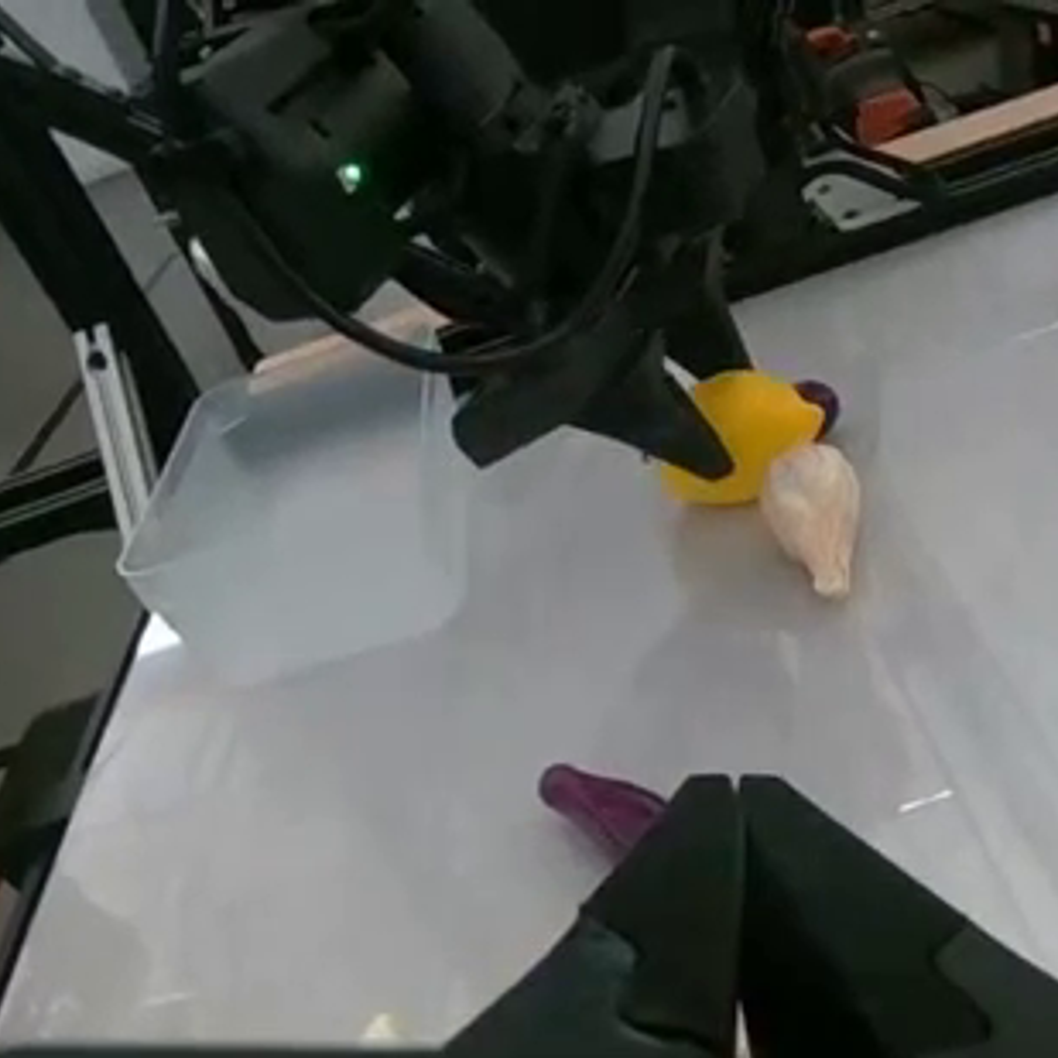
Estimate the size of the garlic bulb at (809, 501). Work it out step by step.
Real size: about 4.6 cm
Edges: (809, 446), (809, 570)
Size in the image = 570 - 446 = 124 px
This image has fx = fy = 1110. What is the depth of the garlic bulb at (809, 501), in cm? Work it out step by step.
Depth = focal length * real size / size in the image = 1110 * 4.6 / 124 = 41.2 cm
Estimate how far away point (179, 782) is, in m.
0.420
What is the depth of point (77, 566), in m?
2.641
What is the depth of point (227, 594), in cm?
43.0
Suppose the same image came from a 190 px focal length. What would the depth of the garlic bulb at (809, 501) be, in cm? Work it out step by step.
Depth = focal length * real size / size in the image = 190 * 4.6 / 124 = 7.0 cm
